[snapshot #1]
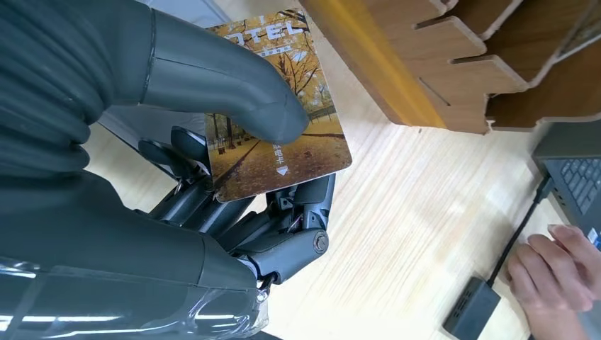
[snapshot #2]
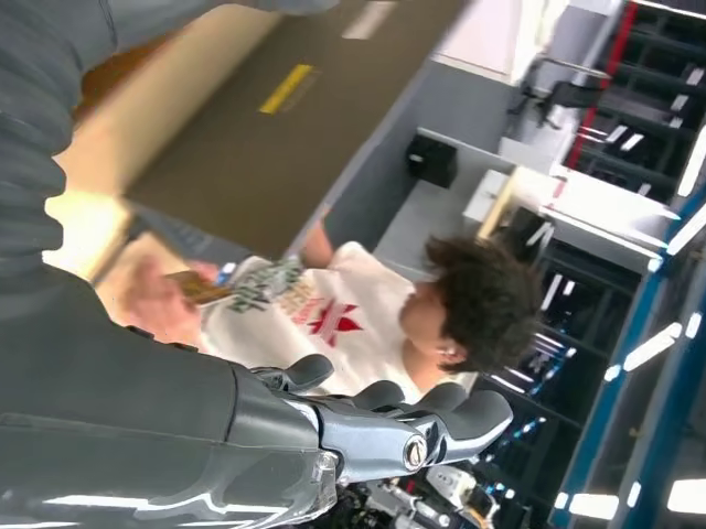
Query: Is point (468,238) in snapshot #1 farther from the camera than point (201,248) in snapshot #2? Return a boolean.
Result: false
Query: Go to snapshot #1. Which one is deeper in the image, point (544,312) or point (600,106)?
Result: point (544,312)
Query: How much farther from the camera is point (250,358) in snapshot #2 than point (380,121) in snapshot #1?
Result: 68.1 cm
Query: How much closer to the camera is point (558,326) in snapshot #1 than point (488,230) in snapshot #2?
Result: 257.0 cm
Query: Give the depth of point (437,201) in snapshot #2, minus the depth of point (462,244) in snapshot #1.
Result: 293.4 cm
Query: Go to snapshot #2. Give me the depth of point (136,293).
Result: 58.7 cm
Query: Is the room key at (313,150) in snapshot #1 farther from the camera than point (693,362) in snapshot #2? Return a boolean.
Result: false
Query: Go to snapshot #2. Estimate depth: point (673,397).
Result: 334.7 cm
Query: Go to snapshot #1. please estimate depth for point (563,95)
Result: 15.8 cm
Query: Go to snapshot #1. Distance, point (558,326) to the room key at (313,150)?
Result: 41.8 cm
